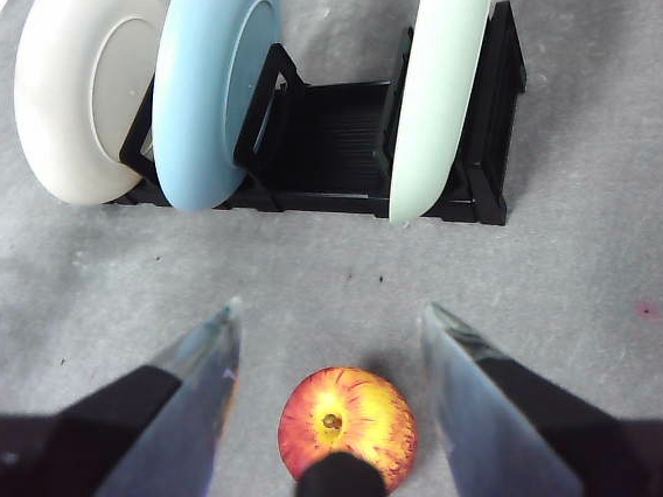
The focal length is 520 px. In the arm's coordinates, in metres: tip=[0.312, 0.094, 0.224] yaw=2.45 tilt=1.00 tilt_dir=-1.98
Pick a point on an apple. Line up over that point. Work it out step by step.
Apple: pixel (347, 420)
Where the gripper would land: (477, 449)
Error right in the image: about -0.056 m
Error up in the image: about 0.008 m
Image right, in the arm's axes = (cos(yaw), sin(yaw)) = (cos(2.45), sin(2.45)) = (-0.770, 0.638)
Image up, in the arm's axes = (-sin(yaw), cos(yaw)) = (-0.638, -0.770)
Move = error right * image right + error up * image up = -0.056 * (-0.770, 0.638) + 0.008 * (-0.638, -0.770) = (0.038, -0.042) m
New position = tip + move = (0.312, 0.094) + (0.038, -0.042) = (0.350, 0.052) m
Distance to move = sqrt(0.038^2 + (-0.042)^2) = 0.057 m
Lined up before the move (within 0.02 m)? 0.057 >= 0.02, so no
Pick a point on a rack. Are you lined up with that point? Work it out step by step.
Rack: pixel (335, 135)
Where the gripper would land: (477, 449)
Error right in the image: about -0.079 m
Error up in the image: about 0.242 m
Image right, in the arm's axes = (cos(yaw), sin(yaw)) = (cos(2.45), sin(2.45)) = (-0.770, 0.638)
Image up, in the arm's axes = (-sin(yaw), cos(yaw)) = (-0.638, -0.770)
Move = error right * image right + error up * image up = -0.079 * (-0.770, 0.638) + 0.242 * (-0.638, -0.770) = (-0.094, -0.237) m
New position = tip + move = (0.312, 0.094) + (-0.094, -0.237) = (0.218, -0.143) m
Distance to move = sqrt((-0.094)^2 + (-0.237)^2) = 0.255 m
Lined up (within 0.02 m)? 0.255 >= 0.02, so no
